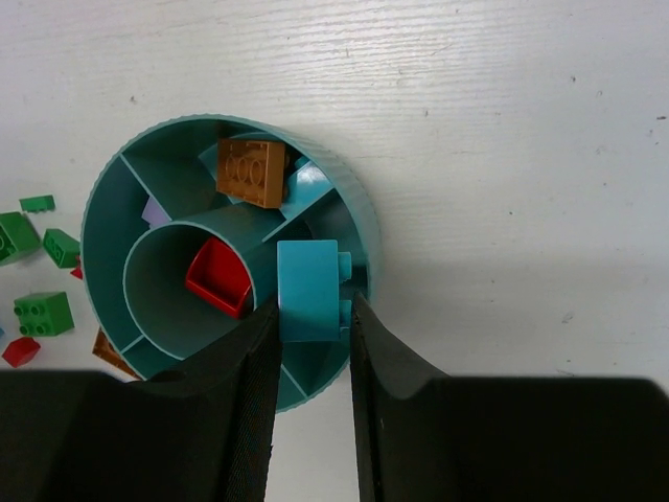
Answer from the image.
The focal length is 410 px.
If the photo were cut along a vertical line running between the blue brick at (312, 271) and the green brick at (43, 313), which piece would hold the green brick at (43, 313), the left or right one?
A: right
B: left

B

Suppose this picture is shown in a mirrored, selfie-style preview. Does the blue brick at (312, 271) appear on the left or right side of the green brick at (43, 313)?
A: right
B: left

B

